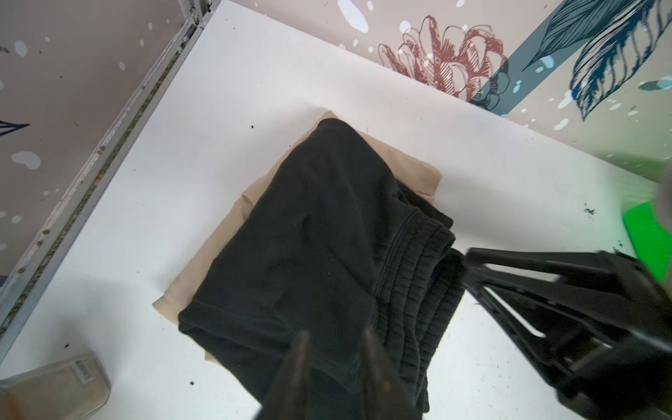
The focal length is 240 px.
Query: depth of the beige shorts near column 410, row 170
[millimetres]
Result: Maybe 391 millimeters.
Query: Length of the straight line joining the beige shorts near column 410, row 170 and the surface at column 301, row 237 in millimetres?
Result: Estimated: 235 millimeters.
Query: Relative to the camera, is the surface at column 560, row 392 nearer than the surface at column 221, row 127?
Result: yep
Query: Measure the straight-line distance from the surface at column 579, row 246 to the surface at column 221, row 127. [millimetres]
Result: Somewhere around 641 millimeters.
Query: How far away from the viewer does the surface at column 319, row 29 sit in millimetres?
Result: Roughly 436 millimeters from the viewpoint.
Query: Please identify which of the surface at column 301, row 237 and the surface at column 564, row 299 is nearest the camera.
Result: The surface at column 564, row 299 is nearer.
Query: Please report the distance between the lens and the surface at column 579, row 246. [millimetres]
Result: 432 millimeters from the camera.
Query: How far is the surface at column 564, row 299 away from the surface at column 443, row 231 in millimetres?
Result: approx 102 millimeters
